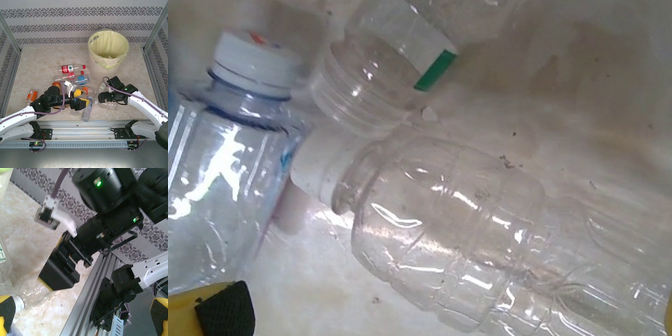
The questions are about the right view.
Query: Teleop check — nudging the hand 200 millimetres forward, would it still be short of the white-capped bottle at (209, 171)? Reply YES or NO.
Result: NO
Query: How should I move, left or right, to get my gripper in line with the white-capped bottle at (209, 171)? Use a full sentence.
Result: With respect to the fingers, the white-capped bottle at (209, 171) is located on the left.
